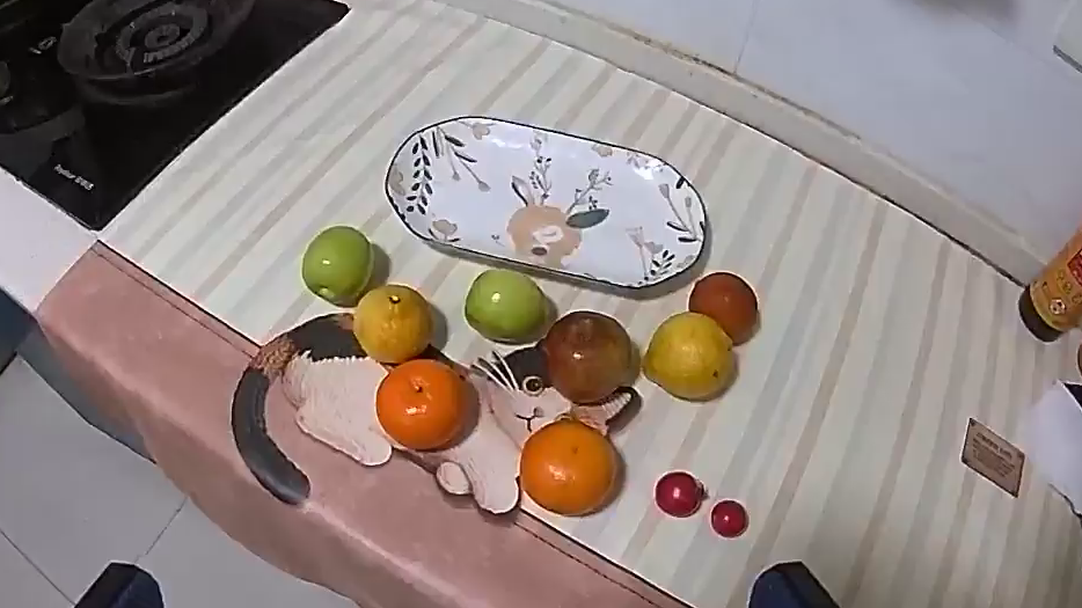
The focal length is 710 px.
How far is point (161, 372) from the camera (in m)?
0.534
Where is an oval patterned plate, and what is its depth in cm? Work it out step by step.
Position in the image: (484, 187)
Edges: (389, 168), (704, 233)
Size in the image = sqrt((704 - 389)^2 + (233 - 168)^2) = 322 px
Actual size ≈ 27.7 cm
Depth = focal length * actual size / size in the image = 710 * 27.7 / 322 = 61.1 cm
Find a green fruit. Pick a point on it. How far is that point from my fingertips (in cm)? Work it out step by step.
Where the fingertips would meet: pixel (454, 544), depth ≈ 13.1 cm
Green fruit: pixel (336, 265), depth ≈ 52.7 cm
Forward = object depth - fingertip depth = 52.7 - 13.1 = 39.6 cm
Right of the fingertips ≈ -8.9 cm
Down from the fingertips ≈ -10.5 cm
Straight-line distance = sqrt(forward^2 + right^2 + down^2) = sqrt(39.6^2 + (-8.9)^2 + (-10.5)^2) = 41.9 cm
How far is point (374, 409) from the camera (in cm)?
52.0
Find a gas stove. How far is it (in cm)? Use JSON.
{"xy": [92, 77], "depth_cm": 66.2}
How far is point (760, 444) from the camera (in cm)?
50.3
